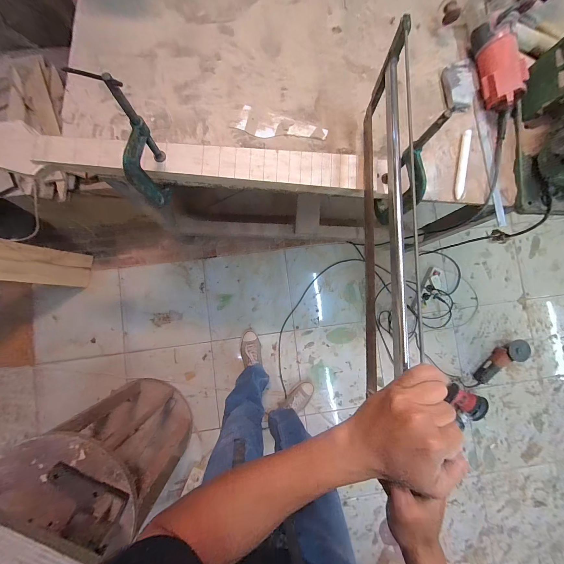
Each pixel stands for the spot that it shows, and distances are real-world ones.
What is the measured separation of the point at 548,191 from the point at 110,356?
5.146ft

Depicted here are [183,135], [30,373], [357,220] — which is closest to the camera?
[183,135]

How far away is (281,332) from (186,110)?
0.917 metres

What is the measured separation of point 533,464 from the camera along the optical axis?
1.181m

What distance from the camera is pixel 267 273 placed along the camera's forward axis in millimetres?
1222

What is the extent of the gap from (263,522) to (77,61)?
84.9 cm

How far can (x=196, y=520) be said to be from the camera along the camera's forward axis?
0.871 feet

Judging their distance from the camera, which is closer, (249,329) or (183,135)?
(183,135)

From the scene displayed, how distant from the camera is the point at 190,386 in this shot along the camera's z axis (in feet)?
3.781

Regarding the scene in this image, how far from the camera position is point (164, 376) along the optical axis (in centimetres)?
115.4

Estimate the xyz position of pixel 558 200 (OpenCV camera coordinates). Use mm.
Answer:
(568, -167, 511)

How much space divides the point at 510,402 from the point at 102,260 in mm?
2069

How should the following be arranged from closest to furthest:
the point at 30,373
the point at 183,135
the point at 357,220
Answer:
1. the point at 183,135
2. the point at 357,220
3. the point at 30,373

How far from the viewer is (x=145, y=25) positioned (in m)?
0.529

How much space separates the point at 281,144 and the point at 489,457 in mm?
1630

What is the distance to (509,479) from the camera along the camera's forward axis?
117.1cm

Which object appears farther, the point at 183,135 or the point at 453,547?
the point at 453,547

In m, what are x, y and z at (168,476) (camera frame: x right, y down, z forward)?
(-0.444, 0.762, 0.974)

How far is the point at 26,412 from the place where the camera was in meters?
1.083

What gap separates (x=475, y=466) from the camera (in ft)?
3.847

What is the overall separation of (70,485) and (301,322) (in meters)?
0.910

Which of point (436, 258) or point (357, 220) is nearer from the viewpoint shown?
point (357, 220)

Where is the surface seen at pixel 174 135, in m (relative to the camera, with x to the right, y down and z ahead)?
(-0.224, -0.304, 0.518)
